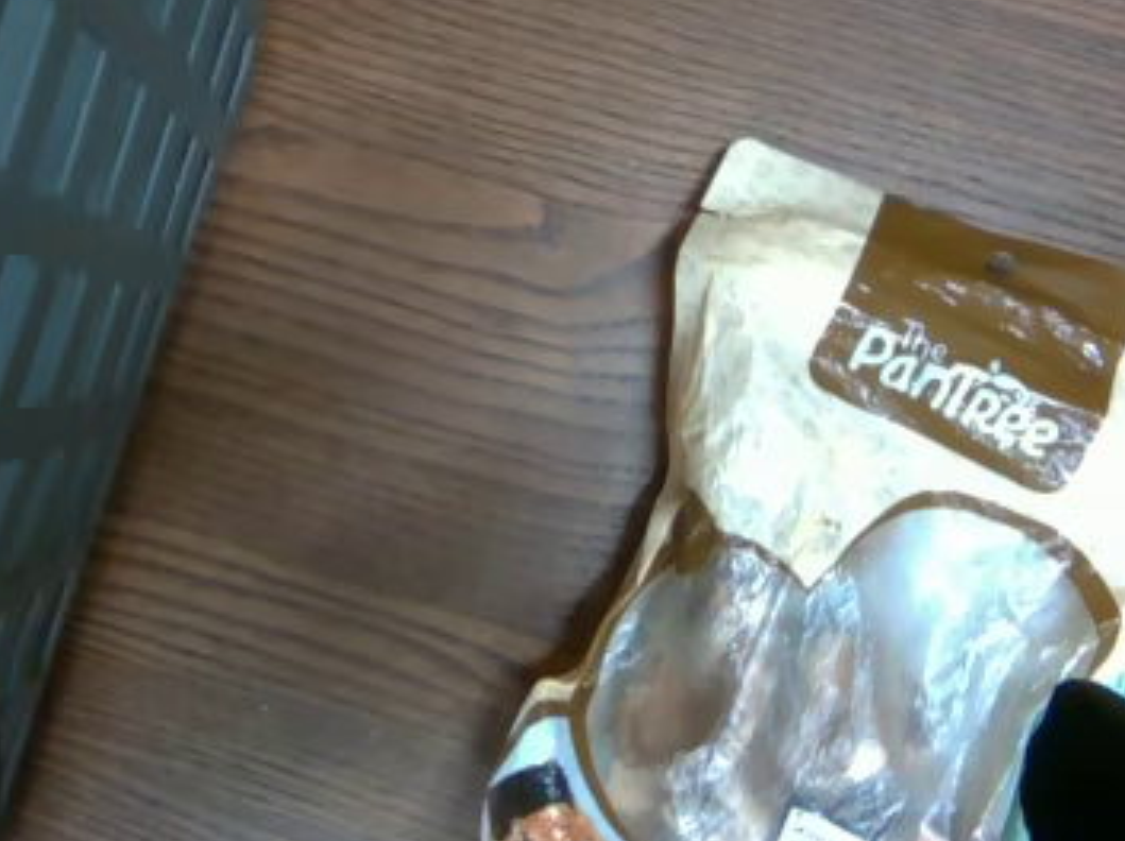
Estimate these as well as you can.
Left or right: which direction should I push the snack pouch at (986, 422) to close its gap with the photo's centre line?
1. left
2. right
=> 1
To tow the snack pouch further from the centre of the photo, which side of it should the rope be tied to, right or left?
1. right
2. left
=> 1
